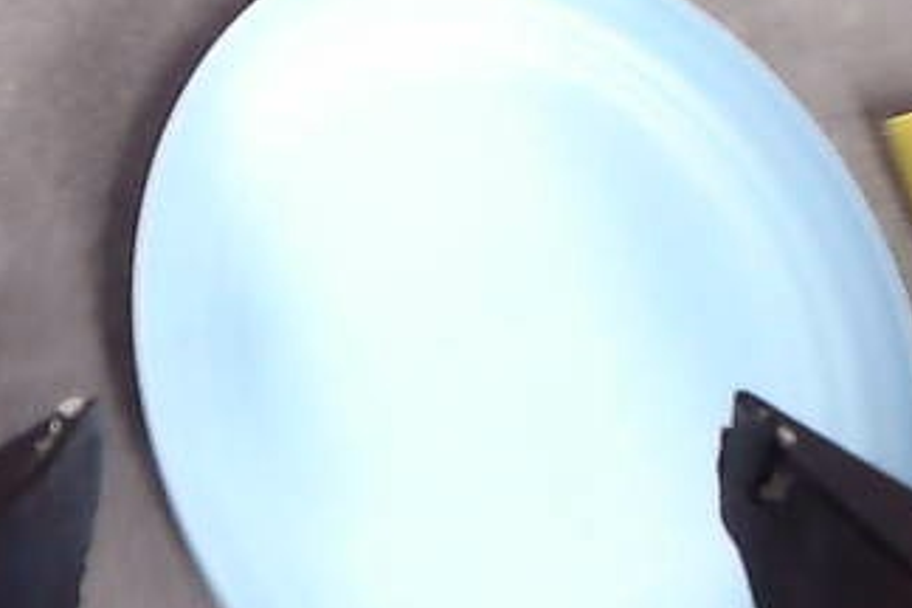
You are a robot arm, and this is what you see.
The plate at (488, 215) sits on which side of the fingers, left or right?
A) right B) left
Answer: A
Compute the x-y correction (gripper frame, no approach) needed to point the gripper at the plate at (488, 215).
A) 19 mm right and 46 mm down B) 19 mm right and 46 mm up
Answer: A
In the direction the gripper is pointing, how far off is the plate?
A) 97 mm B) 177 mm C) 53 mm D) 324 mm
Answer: B
